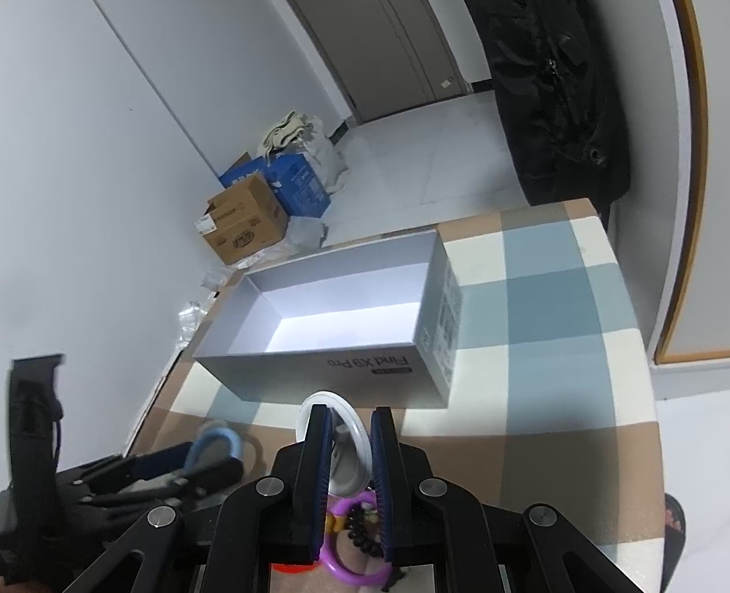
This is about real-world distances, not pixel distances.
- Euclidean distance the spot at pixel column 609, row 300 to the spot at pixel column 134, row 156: 1.340 m.
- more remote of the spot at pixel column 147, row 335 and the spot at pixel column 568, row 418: The spot at pixel column 147, row 335.
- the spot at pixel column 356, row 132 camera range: 2.332 m.
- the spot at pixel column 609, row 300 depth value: 0.197 m.
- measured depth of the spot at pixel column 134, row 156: 0.989 m.
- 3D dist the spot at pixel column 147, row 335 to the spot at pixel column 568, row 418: 1.179 m.
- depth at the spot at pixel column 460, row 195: 1.193 m.
